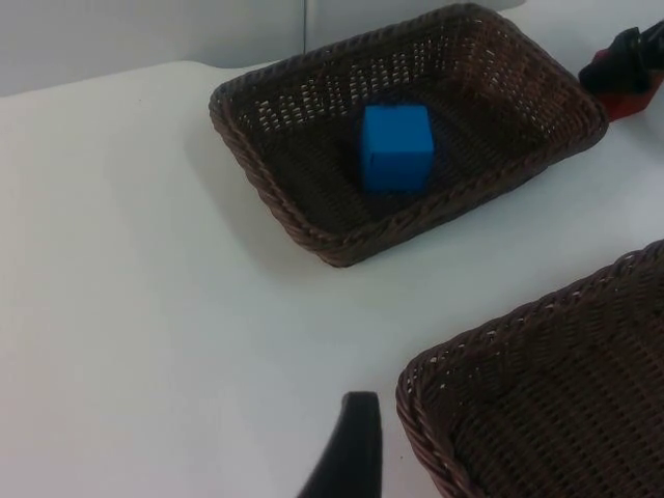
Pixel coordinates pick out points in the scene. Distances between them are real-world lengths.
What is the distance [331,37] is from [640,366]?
44.9cm

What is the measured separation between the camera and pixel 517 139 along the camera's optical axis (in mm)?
577

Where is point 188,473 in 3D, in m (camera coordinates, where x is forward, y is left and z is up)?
(0.411, 0.095, -0.137)

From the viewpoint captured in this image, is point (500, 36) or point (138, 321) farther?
point (500, 36)

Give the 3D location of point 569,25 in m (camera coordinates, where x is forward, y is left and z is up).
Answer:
(0.711, -0.257, 0.260)

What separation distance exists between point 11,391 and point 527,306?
35.2 centimetres

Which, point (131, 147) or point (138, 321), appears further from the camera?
point (131, 147)

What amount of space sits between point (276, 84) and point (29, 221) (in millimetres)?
229

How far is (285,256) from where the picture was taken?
51.2cm

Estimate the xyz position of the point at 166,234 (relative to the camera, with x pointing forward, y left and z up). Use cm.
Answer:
(51.7, 13.8, 2.1)

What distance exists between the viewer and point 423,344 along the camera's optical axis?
47.3 cm

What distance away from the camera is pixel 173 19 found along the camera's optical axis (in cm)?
59.9

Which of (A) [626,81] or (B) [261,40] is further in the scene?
(B) [261,40]

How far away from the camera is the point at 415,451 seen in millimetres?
368

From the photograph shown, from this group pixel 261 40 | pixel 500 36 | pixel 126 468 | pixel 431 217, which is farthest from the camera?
pixel 261 40

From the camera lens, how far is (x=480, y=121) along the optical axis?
591mm

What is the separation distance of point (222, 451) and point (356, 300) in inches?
5.88

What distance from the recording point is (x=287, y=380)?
0.451 metres

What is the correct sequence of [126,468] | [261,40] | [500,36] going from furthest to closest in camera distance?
1. [261,40]
2. [500,36]
3. [126,468]

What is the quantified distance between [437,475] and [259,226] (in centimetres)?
25.5

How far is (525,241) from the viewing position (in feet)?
1.754

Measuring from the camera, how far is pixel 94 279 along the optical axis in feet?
1.606

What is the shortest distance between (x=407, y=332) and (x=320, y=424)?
97mm
